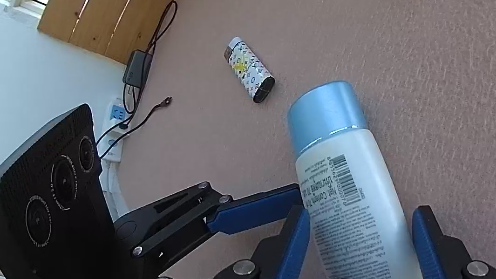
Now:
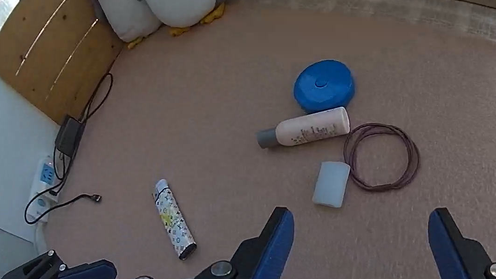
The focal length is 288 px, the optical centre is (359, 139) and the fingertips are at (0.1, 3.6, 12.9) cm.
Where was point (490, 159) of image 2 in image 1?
out of view
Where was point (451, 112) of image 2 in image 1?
out of view
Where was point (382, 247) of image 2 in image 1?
out of view
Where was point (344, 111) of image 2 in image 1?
out of view
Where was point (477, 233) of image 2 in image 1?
out of view
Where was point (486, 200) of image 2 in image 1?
out of view
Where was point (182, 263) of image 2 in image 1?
[257, 107]
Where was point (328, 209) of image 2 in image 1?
out of view
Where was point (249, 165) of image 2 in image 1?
out of view
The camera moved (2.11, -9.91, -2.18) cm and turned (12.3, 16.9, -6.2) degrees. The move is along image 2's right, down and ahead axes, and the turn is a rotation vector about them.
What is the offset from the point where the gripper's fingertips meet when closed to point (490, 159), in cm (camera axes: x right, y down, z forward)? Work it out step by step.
In image 1: out of view, so can't triangulate
Depth by eye ≈ 18.5 cm
Right of the camera ≈ 9.1 cm
Down from the camera ≈ 1.4 cm
Offset = (right, down, depth) − fingertips = (9.1, 1.4, 18.5) − (0.1, 3.6, 12.9) = (9.0, -2.2, 5.6) cm
Between the fingers? no
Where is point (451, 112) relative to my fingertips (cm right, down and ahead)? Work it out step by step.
In image 1: out of view, so can't triangulate
Depth by eye ≈ 20.8 cm
Right of the camera ≈ 6.9 cm
Down from the camera ≈ -2.1 cm
Offset = (right, down, depth) − fingertips = (6.9, -2.1, 20.8) − (0.1, 3.6, 12.9) = (6.8, -5.7, 7.9) cm
Between the fingers? no
